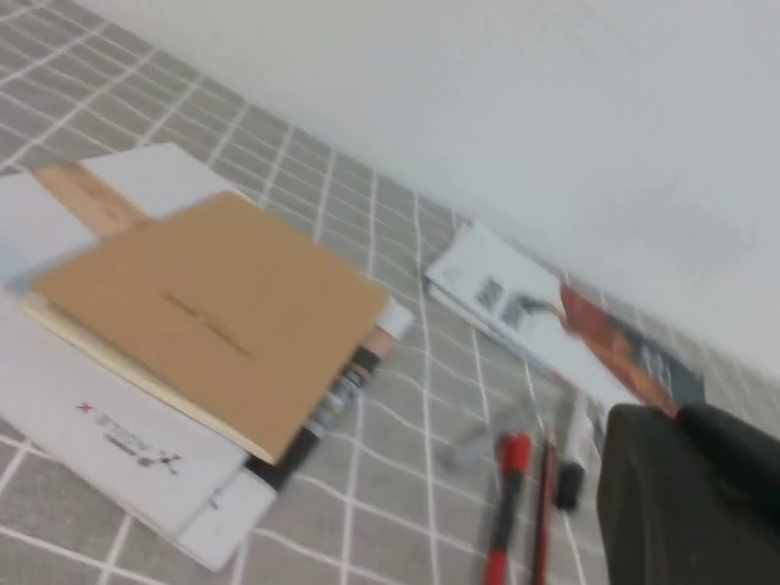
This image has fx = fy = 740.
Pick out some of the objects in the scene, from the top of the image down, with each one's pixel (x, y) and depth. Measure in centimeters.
- white paper booklet: [492, 285]; 67.4 cm
- brown cardboard notebook: [235, 310]; 41.1 cm
- black marker: [395, 319]; 52.5 cm
- red and black pen: [516, 449]; 46.1 cm
- red pen: [550, 449]; 48.9 cm
- white and black marker: [572, 474]; 46.4 cm

